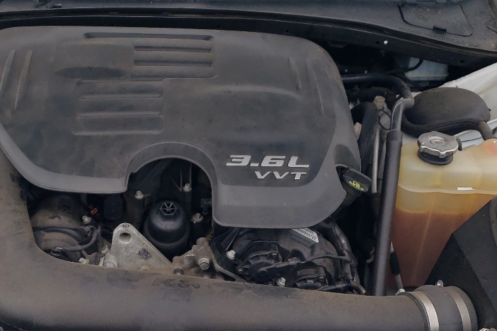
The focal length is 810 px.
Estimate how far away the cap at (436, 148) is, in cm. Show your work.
Edges: (418, 147), (460, 147)
True span ≈ 6.5 cm
Span in pixels = 460 - 418 = 42 px
Depth = focal length * true span / span in pixels = 810 * 6.5 / 42 = 125.4 cm
